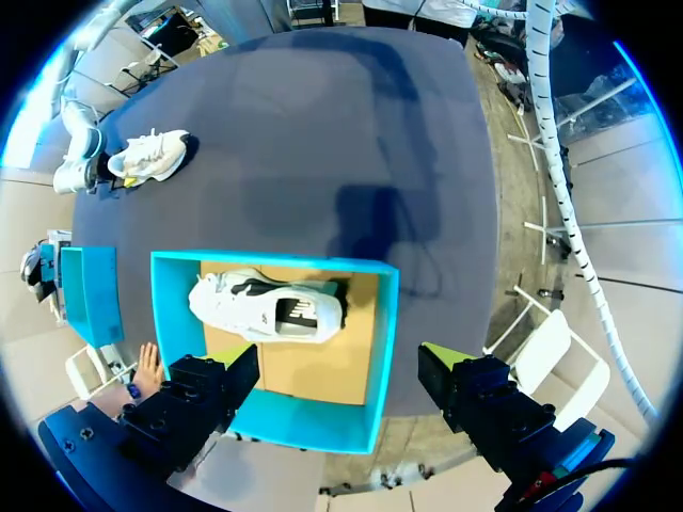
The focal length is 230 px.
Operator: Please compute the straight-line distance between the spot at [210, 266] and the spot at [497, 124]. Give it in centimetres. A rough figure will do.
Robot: 175 cm
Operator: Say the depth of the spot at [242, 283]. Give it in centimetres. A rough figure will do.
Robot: 35 cm
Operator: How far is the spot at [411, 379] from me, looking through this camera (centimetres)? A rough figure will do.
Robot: 39 cm
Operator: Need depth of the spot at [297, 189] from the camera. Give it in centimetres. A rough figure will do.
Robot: 39 cm
